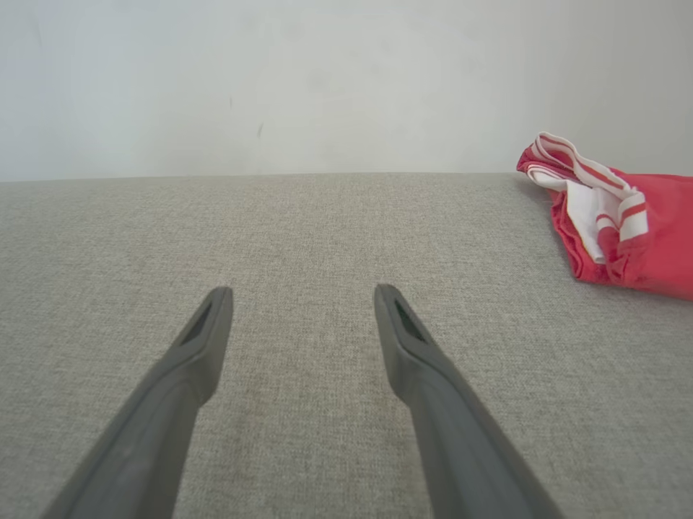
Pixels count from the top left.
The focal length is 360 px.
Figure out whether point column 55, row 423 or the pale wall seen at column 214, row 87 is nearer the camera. point column 55, row 423
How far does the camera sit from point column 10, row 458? 10.4 cm
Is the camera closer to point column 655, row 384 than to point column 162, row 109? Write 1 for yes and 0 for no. 1
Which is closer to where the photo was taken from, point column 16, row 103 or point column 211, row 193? point column 211, row 193
